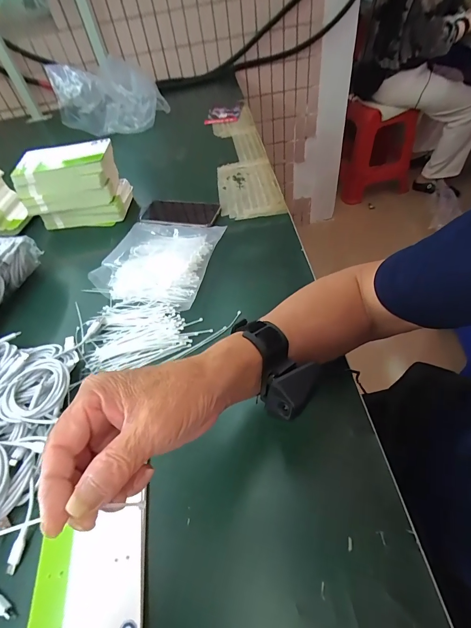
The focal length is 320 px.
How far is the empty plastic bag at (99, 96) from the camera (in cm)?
90.2
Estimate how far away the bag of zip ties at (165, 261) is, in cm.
56.1
